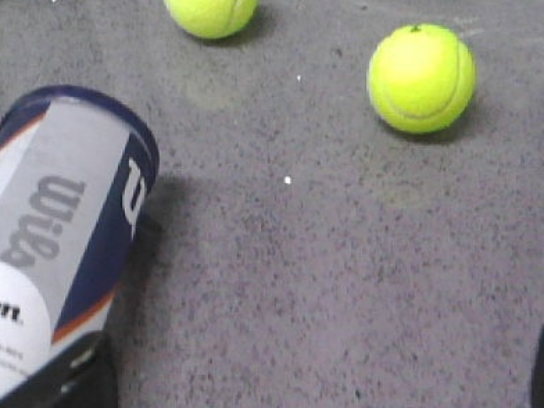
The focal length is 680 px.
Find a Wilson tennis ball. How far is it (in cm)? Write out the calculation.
Pixel: (422, 70)
Edges: (422, 24), (422, 132)
Apparent span = 132 - 24 = 108 px
Physical span ~ 6.5 cm
Distance = focal length * physical span / apparent span = 680 * 6.5 / 108 = 40.9 cm
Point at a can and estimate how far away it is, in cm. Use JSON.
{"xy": [21, 267], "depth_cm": 25.6}
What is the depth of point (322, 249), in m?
0.366
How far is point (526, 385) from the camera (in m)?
0.310
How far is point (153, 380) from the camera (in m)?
0.302
